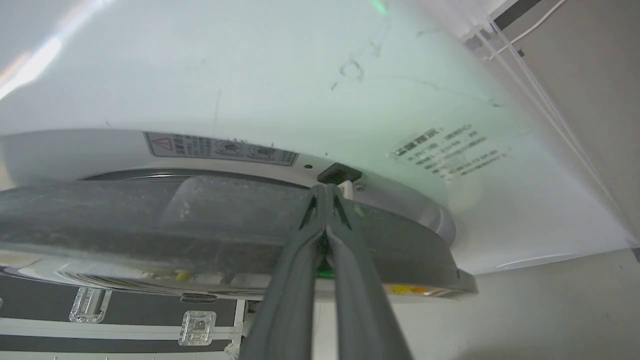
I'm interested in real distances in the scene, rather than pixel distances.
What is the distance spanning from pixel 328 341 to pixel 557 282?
2.181ft

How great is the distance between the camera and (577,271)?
0.367 m

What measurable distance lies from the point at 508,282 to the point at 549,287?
6.1 cm

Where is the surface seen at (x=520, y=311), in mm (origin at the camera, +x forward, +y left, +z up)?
(413, -357, -237)

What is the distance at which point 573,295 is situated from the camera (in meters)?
0.363

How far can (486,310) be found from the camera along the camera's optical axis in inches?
17.98

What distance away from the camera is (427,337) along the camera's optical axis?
535 mm

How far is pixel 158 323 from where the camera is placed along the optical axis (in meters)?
0.836

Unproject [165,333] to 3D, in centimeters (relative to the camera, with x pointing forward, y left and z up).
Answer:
(83.5, 53.7, -55.1)

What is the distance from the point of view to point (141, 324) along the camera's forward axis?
0.806 metres

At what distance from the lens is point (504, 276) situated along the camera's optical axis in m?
0.448

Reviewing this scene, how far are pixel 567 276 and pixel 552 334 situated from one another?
0.320 ft

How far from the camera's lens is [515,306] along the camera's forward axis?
0.421 metres

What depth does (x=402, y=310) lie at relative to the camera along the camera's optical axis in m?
0.610

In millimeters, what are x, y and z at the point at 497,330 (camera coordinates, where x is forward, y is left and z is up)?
(432, -329, -282)
